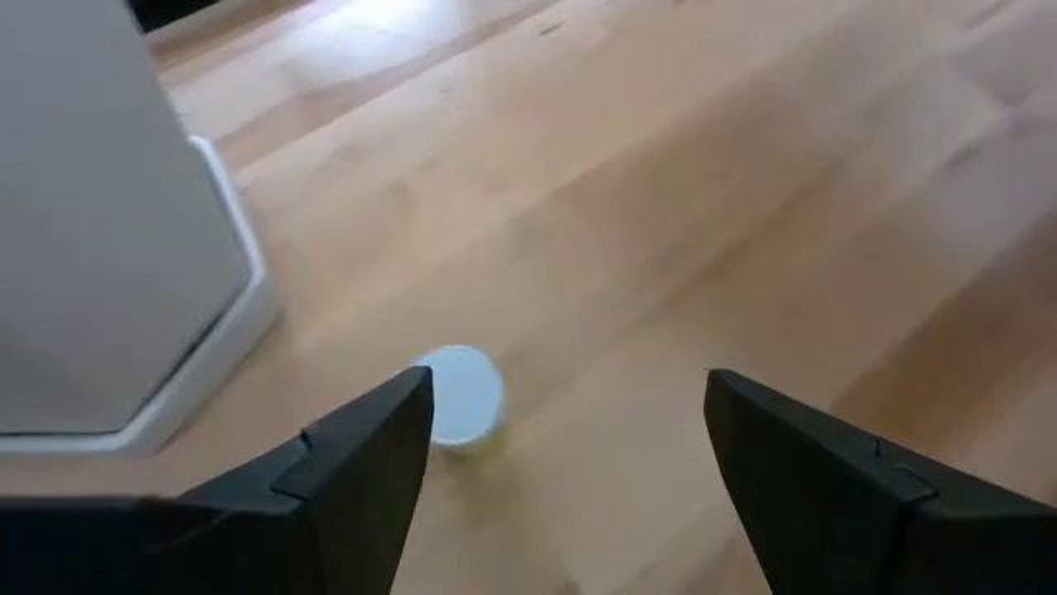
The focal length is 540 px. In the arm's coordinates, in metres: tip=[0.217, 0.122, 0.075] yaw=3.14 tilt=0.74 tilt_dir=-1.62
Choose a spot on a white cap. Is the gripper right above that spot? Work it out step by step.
White cap: at (479, 405)
Spot straight below the gripper: (550, 450)
Offset right in the image ≈ -0.022 m
Offset up in the image ≈ 0.003 m
Image right, in the arm's axes = (cos(yaw), sin(yaw)) = (cos(3.14), sin(3.14)) = (-1.000, 0.002)
Image up, in the arm's axes = (-sin(yaw), cos(yaw)) = (-0.002, -1.000)
Move = offset right × image right + offset up × image up = -0.022 × (-1.000, 0.002) + 0.003 × (-0.002, -1.000) = (0.022, -0.003) m
Goal = tip + move = (0.217, 0.122) + (0.022, -0.003) = (0.239, 0.119) m
Length of the move = √(0.022² + (-0.003)²) = 0.022 m
Lined up (within 0.02 m)? 0.022 ≥ 0.02, so no
